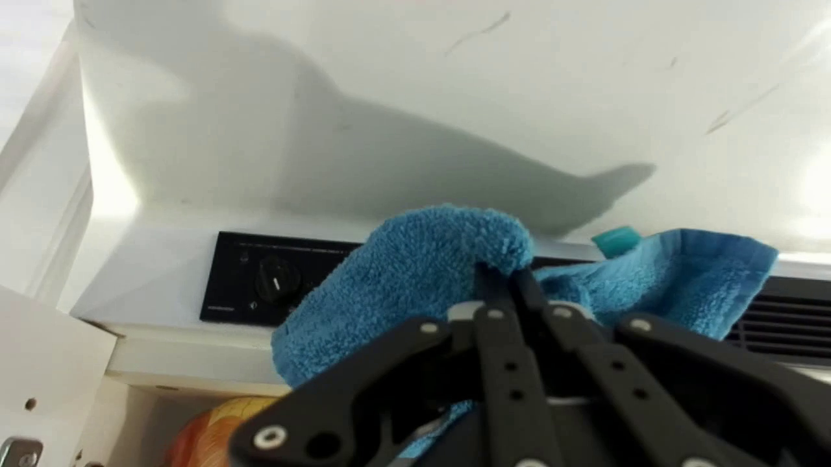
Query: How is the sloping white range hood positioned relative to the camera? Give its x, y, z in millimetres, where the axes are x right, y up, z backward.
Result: (-58, 58, -231)
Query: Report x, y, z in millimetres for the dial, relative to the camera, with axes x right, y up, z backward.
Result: (-76, -21, -259)
